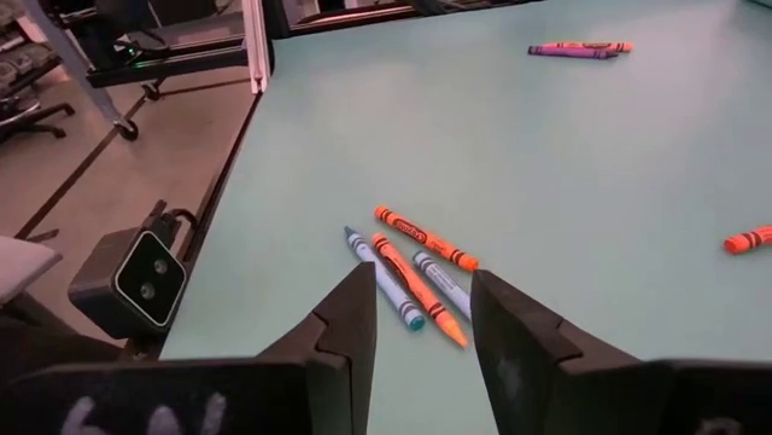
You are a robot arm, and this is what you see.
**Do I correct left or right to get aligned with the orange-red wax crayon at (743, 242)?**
I'm going with right.

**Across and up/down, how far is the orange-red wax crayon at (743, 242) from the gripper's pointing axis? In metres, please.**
It's 0.181 metres right and 0.030 metres down in the gripper's frame.

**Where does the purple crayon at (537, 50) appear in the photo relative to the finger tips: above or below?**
In the photo, the purple crayon at (537, 50) is above the finger tips.

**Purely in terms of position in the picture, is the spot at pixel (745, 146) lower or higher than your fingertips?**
In the picture, the spot at pixel (745, 146) appears higher than the fingertips.

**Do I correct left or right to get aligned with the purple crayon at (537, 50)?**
I'm going with right.

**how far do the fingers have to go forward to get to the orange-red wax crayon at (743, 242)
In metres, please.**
0.097 metres more.

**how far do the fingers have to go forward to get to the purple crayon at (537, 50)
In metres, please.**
Roughly 0.368 metres.

